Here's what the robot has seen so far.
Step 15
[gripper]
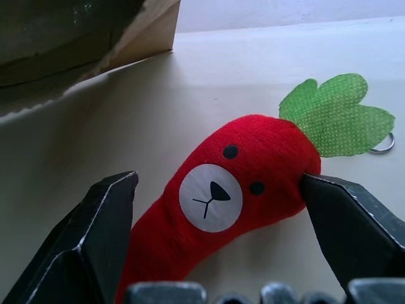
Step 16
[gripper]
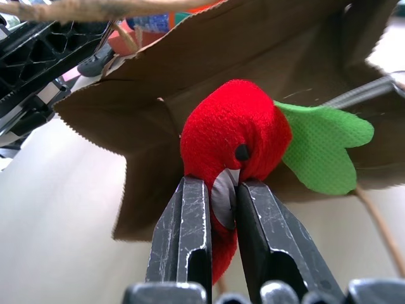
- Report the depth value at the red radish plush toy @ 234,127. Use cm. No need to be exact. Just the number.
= 8
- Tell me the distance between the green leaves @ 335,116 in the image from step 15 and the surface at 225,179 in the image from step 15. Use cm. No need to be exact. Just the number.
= 6
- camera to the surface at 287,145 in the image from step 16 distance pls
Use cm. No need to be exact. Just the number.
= 10
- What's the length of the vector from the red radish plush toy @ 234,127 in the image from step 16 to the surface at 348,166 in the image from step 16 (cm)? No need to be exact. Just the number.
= 6
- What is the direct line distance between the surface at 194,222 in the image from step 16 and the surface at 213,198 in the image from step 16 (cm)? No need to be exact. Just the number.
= 2
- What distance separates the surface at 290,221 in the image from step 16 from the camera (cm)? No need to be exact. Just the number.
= 7
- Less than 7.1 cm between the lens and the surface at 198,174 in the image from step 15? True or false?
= False
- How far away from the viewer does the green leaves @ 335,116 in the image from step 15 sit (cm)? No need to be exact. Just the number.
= 11
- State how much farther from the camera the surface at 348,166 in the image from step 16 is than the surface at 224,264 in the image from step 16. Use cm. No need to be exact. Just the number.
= 2
